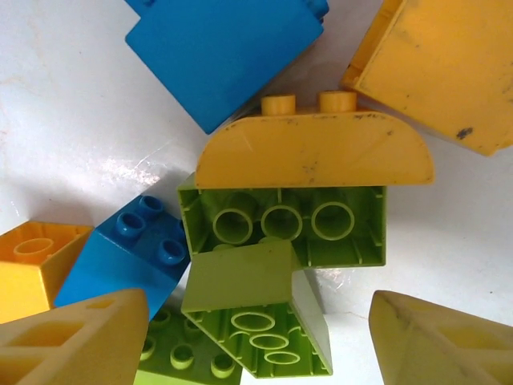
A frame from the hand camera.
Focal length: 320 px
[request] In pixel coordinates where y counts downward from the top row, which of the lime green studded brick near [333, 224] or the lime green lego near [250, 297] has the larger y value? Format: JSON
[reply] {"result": "the lime green lego"}
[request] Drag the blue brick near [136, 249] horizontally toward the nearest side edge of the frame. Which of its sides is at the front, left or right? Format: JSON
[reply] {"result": "left"}
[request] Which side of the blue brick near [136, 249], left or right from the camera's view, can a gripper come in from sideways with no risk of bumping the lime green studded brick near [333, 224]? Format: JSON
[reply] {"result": "left"}
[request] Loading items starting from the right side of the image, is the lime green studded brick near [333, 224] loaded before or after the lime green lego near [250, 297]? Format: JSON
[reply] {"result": "before"}
